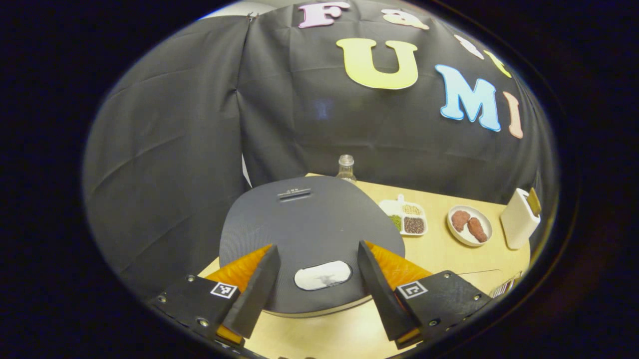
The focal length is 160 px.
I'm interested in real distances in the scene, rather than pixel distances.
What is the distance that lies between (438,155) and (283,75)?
31.95 inches

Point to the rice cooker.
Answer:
[309,219]

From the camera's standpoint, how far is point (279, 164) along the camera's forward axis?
0.800 meters

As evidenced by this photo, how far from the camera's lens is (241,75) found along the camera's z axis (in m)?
0.582

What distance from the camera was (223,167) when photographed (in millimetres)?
690

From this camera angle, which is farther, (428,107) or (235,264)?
(428,107)

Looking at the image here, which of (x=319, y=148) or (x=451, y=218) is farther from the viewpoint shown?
(x=319, y=148)

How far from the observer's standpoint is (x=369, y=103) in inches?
21.52

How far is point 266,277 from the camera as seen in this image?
10.1 cm

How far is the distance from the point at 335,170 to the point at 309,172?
5.44 inches

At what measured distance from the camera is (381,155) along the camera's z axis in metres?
0.639

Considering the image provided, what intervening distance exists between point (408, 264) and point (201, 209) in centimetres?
83.8

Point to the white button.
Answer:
[323,275]

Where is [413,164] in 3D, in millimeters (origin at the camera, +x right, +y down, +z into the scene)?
(405, -94, 606)

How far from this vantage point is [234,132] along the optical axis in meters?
0.691

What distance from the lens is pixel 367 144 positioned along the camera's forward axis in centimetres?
63.7

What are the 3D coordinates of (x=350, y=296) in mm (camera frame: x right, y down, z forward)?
(28, 118, 110)

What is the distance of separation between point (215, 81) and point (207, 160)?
467 mm

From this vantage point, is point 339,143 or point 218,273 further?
point 339,143
